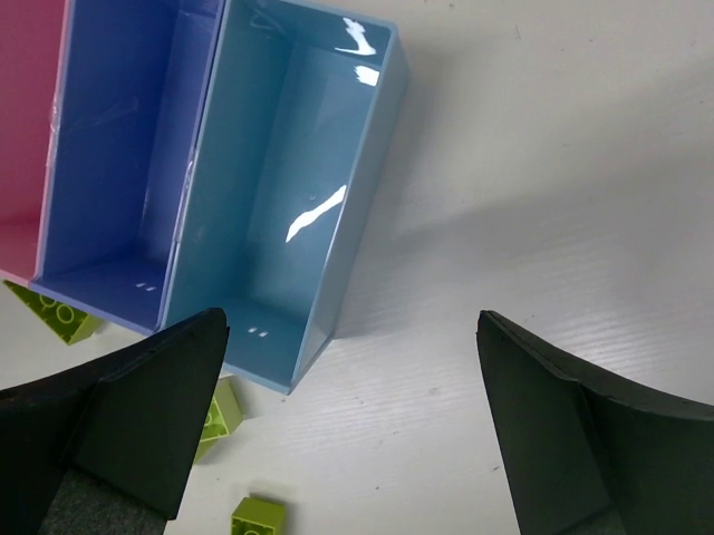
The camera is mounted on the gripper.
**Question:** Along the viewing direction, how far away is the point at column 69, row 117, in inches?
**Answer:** Estimated at 8.3 in.

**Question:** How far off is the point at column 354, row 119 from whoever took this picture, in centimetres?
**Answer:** Its depth is about 24.8 cm.

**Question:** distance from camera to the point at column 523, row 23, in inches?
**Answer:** Roughly 8.8 in from the viewpoint.

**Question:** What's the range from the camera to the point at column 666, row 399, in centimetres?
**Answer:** Roughly 7.6 cm.

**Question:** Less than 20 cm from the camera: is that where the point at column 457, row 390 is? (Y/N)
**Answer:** N

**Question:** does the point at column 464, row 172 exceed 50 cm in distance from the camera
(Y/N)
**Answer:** N

